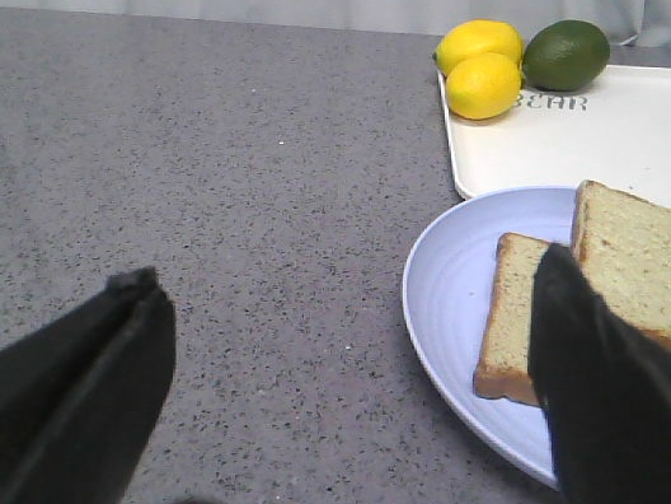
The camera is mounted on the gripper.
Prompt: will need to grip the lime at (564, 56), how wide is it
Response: 8 cm

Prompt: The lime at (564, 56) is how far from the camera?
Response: 59 cm

